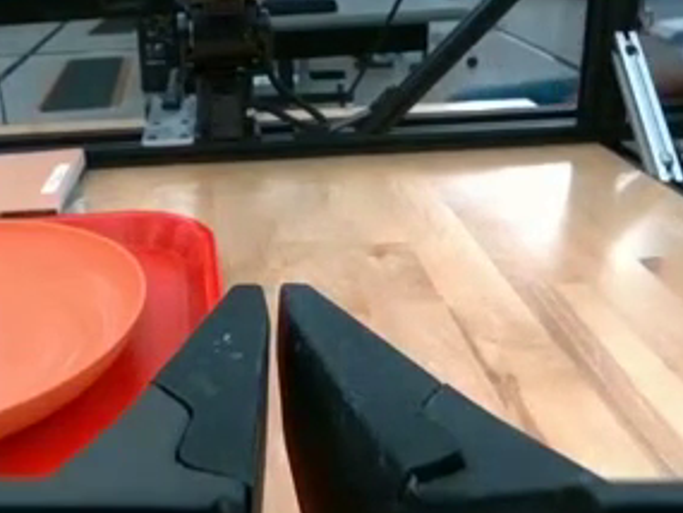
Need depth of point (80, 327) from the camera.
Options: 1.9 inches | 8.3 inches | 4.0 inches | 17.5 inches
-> 17.5 inches
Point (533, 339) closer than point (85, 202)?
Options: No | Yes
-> Yes
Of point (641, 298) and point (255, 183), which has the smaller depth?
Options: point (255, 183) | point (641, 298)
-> point (641, 298)
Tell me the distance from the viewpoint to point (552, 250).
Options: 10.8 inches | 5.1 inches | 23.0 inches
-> 23.0 inches
